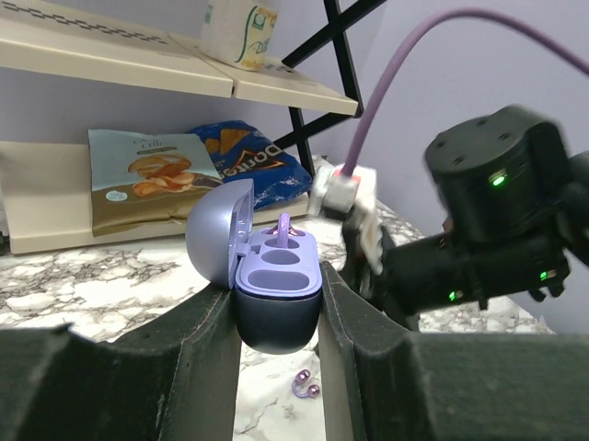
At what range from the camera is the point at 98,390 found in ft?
0.144

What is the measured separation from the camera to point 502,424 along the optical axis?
0.094 feet

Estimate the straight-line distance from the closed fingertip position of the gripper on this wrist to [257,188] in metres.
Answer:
0.458

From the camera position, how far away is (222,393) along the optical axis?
0.099 m

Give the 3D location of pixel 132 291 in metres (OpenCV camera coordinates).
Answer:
(-0.192, 0.078, 0.419)

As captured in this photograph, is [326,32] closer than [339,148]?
Yes

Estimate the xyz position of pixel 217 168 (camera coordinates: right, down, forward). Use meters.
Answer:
(-0.141, -0.100, 0.639)

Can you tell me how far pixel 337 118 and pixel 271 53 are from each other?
24.0cm

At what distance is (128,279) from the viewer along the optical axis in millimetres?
431

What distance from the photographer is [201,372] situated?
0.256 feet

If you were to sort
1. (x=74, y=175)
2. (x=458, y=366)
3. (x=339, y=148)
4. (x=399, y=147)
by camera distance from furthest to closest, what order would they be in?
1. (x=339, y=148)
2. (x=399, y=147)
3. (x=74, y=175)
4. (x=458, y=366)

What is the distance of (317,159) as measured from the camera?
1.008 metres

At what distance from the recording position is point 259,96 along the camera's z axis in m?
0.471

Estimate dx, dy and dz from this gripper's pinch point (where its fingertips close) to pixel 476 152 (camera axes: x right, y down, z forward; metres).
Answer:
(0.109, -0.060, 0.056)

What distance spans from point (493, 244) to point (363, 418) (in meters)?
0.209

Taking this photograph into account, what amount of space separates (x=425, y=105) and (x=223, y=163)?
1.610ft

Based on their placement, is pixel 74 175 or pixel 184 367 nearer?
pixel 184 367

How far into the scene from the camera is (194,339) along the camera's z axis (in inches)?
2.93

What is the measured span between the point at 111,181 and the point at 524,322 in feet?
2.384

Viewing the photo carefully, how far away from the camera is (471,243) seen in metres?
0.239

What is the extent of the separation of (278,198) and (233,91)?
0.649 ft

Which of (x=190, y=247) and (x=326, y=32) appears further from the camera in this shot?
(x=326, y=32)

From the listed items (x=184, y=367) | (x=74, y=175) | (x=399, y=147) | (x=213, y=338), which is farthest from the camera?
(x=399, y=147)

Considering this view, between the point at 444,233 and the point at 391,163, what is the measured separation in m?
0.676

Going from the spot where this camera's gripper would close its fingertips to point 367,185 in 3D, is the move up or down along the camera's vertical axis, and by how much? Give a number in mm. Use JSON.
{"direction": "up", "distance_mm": 46}

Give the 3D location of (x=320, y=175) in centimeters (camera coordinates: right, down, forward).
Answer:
(1.6, -3.5, 25.0)

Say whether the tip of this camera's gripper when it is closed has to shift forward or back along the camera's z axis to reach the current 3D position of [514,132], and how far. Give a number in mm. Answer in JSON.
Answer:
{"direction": "forward", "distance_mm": 51}
